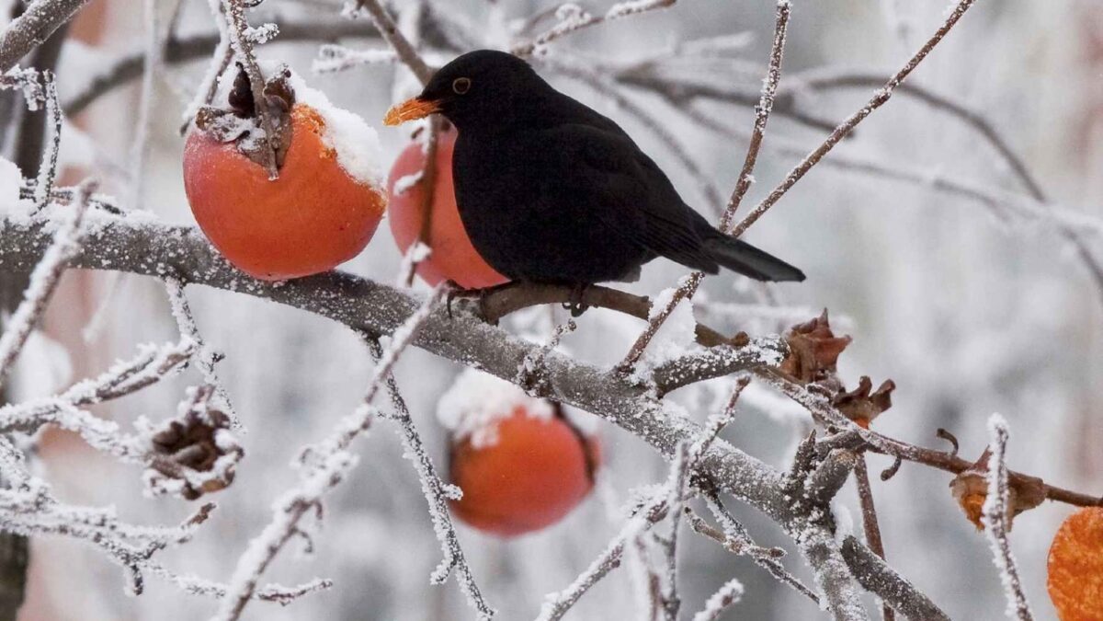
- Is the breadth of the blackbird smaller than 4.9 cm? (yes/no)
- no
